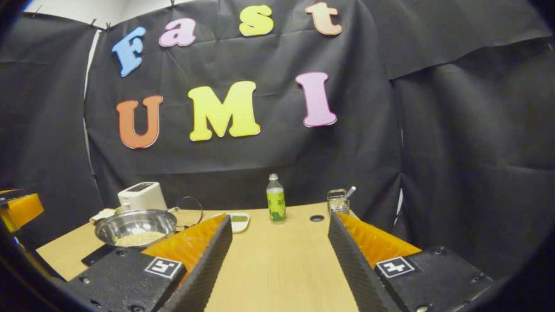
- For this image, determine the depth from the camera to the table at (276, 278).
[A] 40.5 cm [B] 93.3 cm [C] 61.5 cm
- A
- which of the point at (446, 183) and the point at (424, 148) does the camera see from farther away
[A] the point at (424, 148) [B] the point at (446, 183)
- A
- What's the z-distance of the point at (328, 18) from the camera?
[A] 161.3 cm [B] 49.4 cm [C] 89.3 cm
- C
